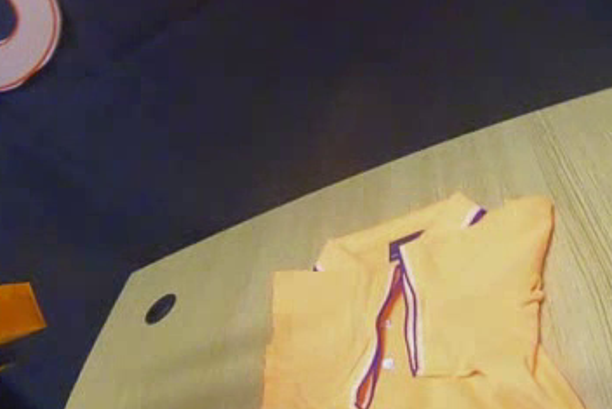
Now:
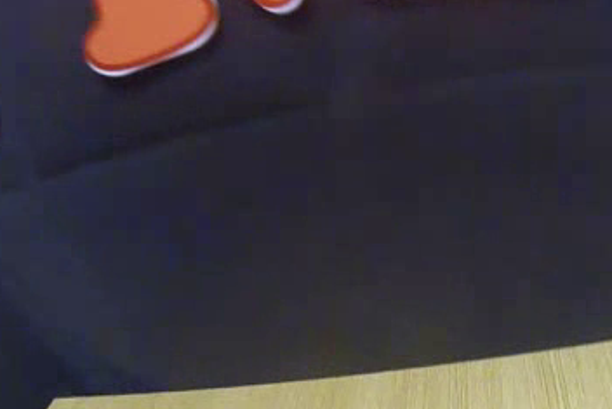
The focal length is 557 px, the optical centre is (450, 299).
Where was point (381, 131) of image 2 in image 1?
out of view
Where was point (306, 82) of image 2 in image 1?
out of view
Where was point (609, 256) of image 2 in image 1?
[558, 29]
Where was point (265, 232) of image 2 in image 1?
[298, 55]
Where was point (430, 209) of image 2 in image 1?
[415, 13]
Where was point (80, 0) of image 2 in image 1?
out of view
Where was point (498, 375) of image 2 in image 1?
[499, 140]
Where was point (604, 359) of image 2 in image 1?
[580, 115]
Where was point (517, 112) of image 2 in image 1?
out of view
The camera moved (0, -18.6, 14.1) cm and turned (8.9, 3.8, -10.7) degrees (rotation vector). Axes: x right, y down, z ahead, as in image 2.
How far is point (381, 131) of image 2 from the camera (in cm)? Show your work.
Same point in image 1: out of view, so can't triangulate
Depth ≈ 37.7 cm
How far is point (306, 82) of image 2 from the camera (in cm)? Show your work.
Same point in image 1: out of view, so can't triangulate
Depth ≈ 34.7 cm
